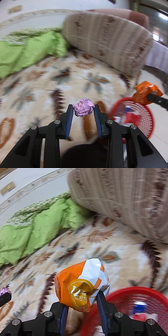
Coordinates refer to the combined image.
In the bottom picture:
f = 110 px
estimated 3D distance, the red basket seen at (x=162, y=298) to the striped cushion seen at (x=128, y=192): 323mm
range to the surface at (x=0, y=306): 132mm
the red basket seen at (x=162, y=298) observed depth: 173mm
